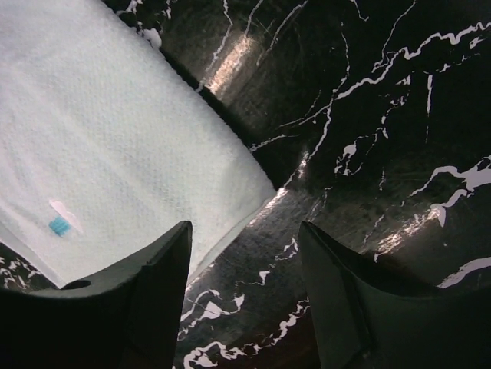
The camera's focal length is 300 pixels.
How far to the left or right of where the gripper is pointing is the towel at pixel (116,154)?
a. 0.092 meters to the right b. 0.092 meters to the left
b
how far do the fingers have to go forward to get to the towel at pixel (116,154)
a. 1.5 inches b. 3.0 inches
b
